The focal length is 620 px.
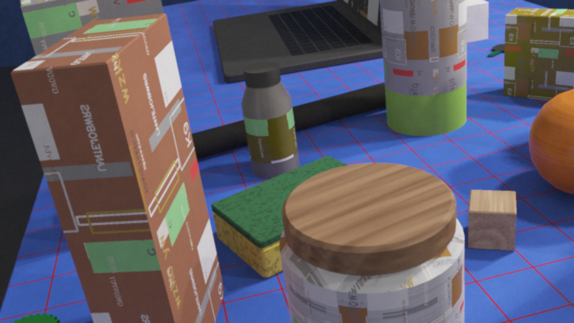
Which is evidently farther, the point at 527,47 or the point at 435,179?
the point at 527,47

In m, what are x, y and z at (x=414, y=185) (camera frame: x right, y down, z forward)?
(0.061, 0.011, 0.295)

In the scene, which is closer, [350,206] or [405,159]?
[350,206]

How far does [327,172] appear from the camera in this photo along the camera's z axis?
0.32m

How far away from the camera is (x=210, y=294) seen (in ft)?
1.20

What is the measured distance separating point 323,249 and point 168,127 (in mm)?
107

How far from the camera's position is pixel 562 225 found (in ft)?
1.37

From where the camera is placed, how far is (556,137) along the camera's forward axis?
0.42m

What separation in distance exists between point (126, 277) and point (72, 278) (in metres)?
0.16

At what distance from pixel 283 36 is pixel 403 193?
2.163 feet

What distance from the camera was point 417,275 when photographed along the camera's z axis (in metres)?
0.26

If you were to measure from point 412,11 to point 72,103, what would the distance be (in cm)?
35.0

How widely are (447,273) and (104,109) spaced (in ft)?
0.53

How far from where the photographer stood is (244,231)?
1.335 ft

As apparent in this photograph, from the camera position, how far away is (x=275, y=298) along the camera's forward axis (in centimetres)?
38.7

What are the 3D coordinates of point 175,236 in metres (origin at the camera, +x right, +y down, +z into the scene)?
(-0.056, 0.038, 0.313)

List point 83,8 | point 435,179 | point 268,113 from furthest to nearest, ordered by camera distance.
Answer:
point 268,113 > point 83,8 > point 435,179

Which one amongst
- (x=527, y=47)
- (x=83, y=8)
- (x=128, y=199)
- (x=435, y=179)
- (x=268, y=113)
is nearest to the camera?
(x=128, y=199)

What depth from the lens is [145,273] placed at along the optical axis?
29.1 cm

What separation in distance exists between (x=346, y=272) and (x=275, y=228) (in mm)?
147

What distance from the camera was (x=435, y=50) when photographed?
0.54 meters

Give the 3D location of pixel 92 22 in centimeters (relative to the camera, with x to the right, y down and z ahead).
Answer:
(-10.2, -7.3, 32.4)
